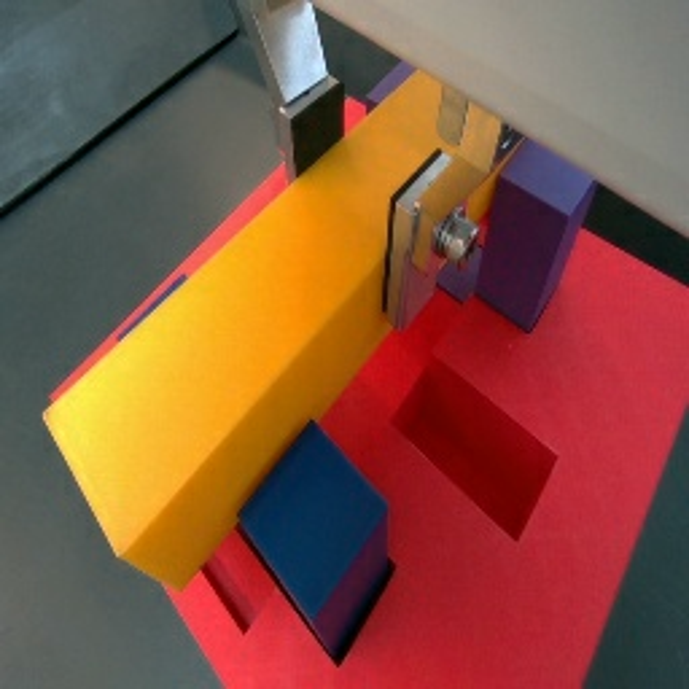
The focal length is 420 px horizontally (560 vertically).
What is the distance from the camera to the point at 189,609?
6.16 inches

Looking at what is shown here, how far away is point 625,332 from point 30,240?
41.6cm

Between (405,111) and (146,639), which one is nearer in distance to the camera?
(405,111)

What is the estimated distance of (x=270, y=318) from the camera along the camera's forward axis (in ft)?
0.367

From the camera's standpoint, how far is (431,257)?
0.368 ft

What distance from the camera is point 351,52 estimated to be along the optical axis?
1.337 feet

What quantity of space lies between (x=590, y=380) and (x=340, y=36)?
0.357 m

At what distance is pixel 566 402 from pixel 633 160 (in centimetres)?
14.6

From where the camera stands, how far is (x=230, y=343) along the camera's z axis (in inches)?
4.29

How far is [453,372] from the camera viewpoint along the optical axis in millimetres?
192

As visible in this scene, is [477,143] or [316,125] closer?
[477,143]

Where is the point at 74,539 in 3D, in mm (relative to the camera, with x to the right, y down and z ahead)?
(-145, 81, 229)

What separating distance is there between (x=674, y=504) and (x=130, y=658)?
0.902 ft

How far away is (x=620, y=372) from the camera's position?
0.183m

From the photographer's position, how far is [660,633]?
187mm

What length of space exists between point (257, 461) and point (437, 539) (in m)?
0.082

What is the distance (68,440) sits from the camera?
0.323ft

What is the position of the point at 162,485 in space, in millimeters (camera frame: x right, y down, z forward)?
(-39, 24, 93)

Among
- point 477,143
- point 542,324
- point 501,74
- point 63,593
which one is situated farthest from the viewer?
point 63,593

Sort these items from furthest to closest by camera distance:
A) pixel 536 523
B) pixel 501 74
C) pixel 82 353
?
1. pixel 82 353
2. pixel 536 523
3. pixel 501 74

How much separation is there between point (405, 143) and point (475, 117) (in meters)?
0.044

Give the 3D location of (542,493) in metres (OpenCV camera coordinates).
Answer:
(0.081, 0.044, 0.164)

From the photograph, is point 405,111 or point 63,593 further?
point 63,593
